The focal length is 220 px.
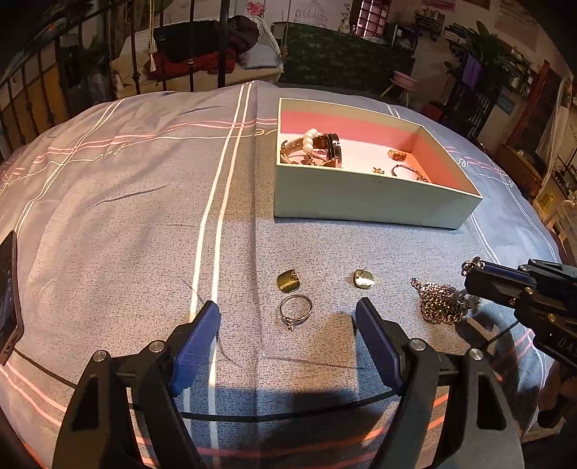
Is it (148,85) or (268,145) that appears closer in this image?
(268,145)

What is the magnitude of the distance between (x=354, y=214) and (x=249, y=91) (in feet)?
1.08

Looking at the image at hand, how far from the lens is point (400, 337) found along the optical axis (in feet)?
0.25

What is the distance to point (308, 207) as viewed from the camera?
0.17 m

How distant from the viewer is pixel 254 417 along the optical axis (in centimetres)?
8.5

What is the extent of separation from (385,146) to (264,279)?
0.26 m

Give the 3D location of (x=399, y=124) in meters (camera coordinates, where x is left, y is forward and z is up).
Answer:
(-0.149, 0.239, 0.160)

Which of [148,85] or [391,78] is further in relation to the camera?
[391,78]

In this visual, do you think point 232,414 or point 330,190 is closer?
point 232,414

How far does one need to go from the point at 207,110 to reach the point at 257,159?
0.588ft

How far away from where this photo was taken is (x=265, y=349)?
0.11 metres

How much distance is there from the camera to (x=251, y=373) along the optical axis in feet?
0.33

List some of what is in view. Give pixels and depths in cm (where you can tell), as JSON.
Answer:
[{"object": "ring", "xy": [295, 308]}, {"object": "bed", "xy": [126, 216], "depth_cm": 15.7}]

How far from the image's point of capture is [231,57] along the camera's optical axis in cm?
102.0

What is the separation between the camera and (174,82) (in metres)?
0.90

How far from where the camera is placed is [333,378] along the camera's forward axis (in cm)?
10.2

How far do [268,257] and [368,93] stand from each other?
2983 mm

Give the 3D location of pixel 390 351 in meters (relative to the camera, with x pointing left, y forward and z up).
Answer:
(-0.038, 0.069, -0.040)
